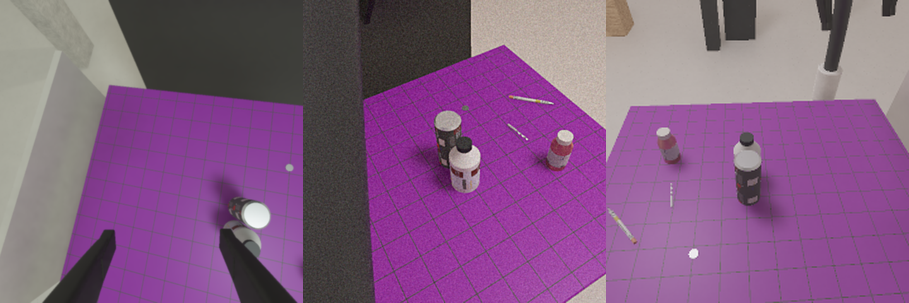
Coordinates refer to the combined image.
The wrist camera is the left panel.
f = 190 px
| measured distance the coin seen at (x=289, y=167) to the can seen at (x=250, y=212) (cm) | 21.8 |
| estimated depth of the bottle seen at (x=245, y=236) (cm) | 35.8 |
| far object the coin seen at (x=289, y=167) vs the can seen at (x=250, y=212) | coin |
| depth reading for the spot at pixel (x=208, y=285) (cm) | 44.9 |
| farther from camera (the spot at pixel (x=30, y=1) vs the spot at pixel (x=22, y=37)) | spot at pixel (x=22, y=37) |
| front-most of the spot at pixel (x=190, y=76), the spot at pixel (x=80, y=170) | spot at pixel (x=80, y=170) |
